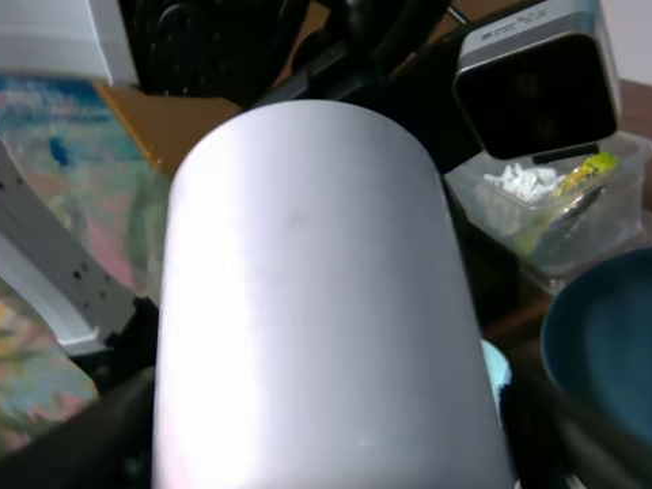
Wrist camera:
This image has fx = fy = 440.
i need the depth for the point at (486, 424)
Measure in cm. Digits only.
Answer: 8
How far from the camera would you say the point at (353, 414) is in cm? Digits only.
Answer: 7
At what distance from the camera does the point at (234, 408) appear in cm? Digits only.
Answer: 7
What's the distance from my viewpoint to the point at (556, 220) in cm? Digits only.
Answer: 46
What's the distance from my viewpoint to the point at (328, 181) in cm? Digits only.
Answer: 9
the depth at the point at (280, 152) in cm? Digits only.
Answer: 9
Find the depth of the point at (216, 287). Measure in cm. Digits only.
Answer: 8
